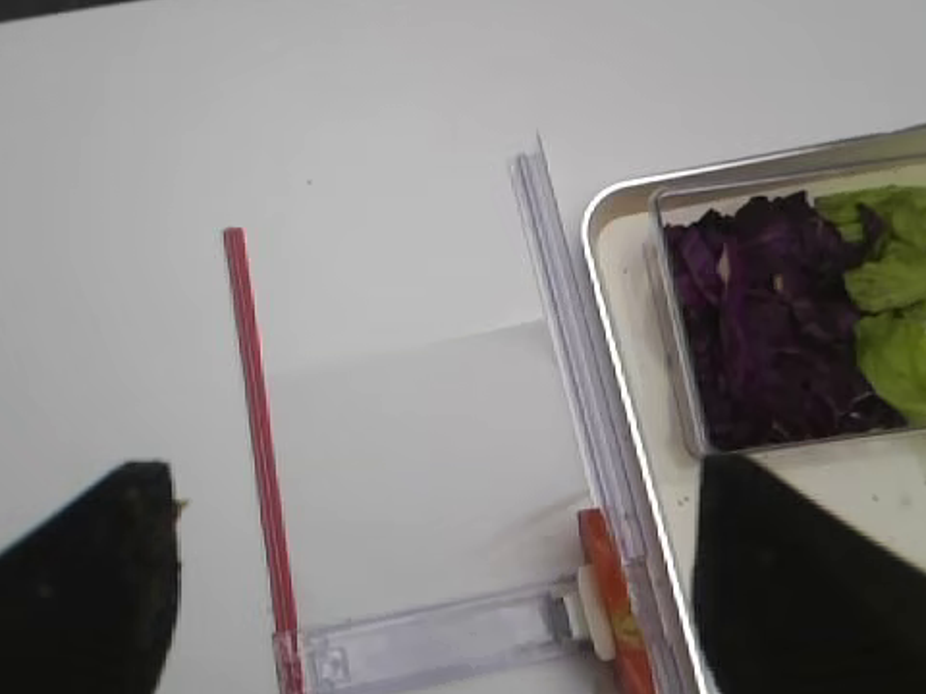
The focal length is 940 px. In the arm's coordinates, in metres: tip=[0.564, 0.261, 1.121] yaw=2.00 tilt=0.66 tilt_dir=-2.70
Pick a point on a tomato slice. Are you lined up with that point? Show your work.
Tomato slice: at (631, 669)
Spot straight below the gripper: (433, 571)
Offset right in the image ≈ 0.081 m
Offset up in the image ≈ -0.041 m
Image right, in the arm's axes = (cos(yaw), sin(yaw)) = (cos(2.00), sin(2.00)) = (-0.416, 0.909)
Image up, in the arm's axes = (-sin(yaw), cos(yaw)) = (-0.909, -0.416)
Move = offset right × image right + offset up × image up = 0.081 × (-0.416, 0.909) + (-0.041) × (-0.909, -0.416) = (0.004, 0.091) m
Goal = tip + move = (0.564, 0.261) + (0.004, 0.091) = (0.568, 0.352) m
Distance to move = √(0.004² + 0.091²) = 0.091 m
Lined up (within 0.02 m)? 0.091 ≥ 0.02, so no
